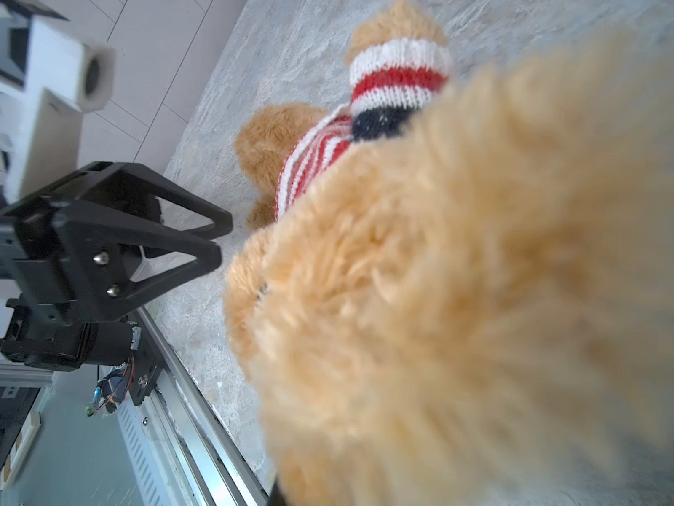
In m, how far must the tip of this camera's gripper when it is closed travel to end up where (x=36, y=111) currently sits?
0.183

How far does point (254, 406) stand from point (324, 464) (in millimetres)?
239

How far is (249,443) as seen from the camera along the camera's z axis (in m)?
0.258

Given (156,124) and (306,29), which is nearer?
(306,29)

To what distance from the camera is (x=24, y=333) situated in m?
0.291

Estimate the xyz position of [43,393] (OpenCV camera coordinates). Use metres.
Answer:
(-0.697, 0.308, 0.580)

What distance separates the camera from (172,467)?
29.1cm

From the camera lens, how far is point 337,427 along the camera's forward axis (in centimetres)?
6.2

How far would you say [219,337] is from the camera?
12.92 inches

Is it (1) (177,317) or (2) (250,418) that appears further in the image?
(1) (177,317)

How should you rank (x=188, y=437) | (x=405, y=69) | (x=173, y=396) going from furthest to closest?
(x=173, y=396), (x=188, y=437), (x=405, y=69)

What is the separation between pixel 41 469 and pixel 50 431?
62mm

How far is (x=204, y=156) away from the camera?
51.2cm

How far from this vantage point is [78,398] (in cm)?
47.5

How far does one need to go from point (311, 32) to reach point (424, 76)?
1.312 feet

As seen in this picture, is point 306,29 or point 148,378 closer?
point 148,378

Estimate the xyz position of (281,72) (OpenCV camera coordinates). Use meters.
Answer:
(-0.091, -0.262, 0.455)

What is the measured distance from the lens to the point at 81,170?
0.171 metres

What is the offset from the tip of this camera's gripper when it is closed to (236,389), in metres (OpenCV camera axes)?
(-0.097, 0.081, 0.198)

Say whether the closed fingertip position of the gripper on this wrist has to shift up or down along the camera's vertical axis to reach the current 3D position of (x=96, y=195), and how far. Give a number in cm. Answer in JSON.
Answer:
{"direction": "up", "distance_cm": 8.9}

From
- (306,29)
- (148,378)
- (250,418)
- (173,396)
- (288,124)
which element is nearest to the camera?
(288,124)

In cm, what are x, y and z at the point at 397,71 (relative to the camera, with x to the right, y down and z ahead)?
(2.5, -7.4, 13.4)

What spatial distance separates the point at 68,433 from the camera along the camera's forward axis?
1.471 ft

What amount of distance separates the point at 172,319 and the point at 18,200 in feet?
0.964

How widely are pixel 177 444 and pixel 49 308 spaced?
0.246 metres

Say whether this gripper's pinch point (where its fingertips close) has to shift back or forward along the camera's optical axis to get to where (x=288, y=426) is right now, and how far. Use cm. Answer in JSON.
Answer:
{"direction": "back", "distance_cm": 2.3}
